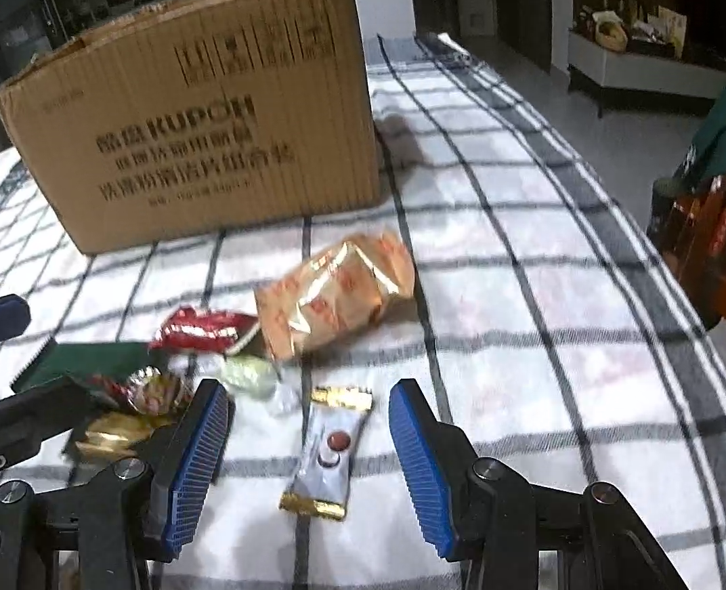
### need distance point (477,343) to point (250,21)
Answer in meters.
0.191

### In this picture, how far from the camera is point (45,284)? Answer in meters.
0.259

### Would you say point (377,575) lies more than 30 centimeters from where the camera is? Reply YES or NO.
NO

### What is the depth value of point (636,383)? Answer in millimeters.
166

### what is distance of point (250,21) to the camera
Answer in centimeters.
16.6

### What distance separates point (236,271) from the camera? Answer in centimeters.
24.4

